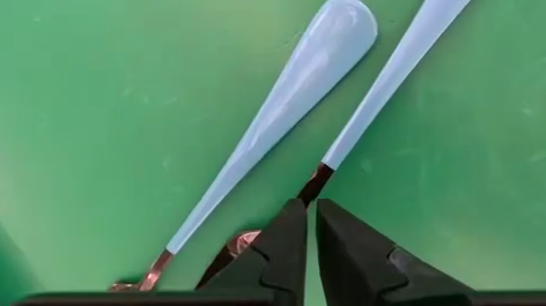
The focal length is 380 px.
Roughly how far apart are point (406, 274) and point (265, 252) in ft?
0.08

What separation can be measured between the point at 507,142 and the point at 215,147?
0.270 feet

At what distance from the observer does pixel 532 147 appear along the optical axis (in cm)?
9.6

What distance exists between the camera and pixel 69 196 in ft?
0.44

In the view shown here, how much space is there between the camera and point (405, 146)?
104mm

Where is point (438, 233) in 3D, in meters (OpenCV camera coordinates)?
(0.047, 0.023, 0.105)

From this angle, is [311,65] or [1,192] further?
[1,192]

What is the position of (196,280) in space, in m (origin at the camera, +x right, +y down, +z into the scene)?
(-0.026, 0.043, 0.126)

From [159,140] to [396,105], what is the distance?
74 millimetres

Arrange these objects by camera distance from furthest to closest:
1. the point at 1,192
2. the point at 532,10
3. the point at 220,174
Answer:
1. the point at 1,192
2. the point at 220,174
3. the point at 532,10

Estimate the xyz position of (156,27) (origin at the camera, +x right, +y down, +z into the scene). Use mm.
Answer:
(-36, -39, 116)

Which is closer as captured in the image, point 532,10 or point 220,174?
point 532,10

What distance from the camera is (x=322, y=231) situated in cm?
9.4

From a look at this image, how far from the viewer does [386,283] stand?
60mm

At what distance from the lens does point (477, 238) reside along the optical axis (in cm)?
10.3

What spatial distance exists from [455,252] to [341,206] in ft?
0.11

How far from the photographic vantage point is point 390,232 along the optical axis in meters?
0.11

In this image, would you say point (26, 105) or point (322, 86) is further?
point (26, 105)

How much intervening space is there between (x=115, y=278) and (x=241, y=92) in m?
0.08

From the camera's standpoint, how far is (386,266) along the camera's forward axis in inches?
2.61

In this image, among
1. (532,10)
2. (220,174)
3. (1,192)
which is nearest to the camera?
(532,10)

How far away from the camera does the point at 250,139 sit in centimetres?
11.2

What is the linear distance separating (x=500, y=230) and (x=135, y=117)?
11.4cm
